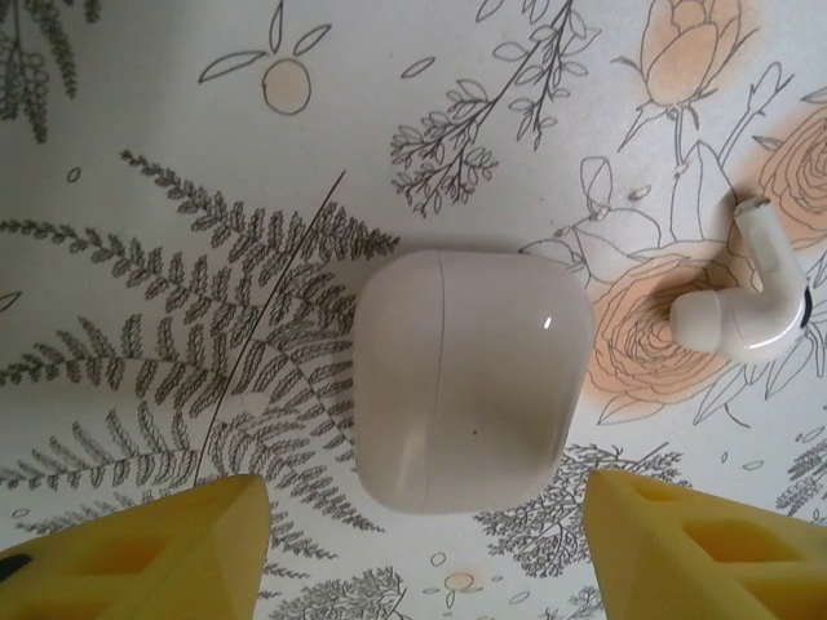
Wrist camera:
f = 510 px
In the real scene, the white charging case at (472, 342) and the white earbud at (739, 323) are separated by 2 inches, point to point.
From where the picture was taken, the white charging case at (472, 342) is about 4 inches away.
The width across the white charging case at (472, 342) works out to 2 inches.
